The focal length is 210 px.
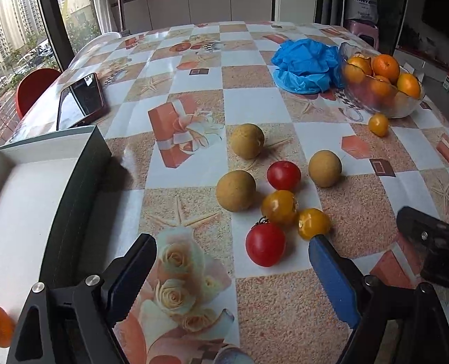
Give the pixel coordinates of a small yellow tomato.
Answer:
(313, 223)

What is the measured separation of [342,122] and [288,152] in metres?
0.079

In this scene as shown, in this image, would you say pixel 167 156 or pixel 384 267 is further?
pixel 167 156

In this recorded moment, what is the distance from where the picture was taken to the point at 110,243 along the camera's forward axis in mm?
130

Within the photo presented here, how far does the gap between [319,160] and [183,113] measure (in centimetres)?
13.9

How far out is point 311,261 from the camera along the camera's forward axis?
0.342ft

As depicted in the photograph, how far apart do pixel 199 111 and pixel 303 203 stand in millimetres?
135

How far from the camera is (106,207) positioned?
14.7 cm

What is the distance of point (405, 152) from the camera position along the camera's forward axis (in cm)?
16.2

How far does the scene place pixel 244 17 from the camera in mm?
1163

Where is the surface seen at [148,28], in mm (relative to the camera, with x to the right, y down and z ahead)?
(-561, -1097, 1171)

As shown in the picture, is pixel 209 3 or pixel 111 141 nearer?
pixel 111 141

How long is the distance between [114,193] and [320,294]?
162 millimetres

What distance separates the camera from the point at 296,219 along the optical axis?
0.437 ft

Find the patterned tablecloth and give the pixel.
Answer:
(351, 211)

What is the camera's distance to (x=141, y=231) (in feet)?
0.443

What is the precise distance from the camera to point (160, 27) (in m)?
1.185

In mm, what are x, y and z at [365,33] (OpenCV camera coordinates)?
(1034, -1098, 1030)

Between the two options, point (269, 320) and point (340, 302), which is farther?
point (269, 320)
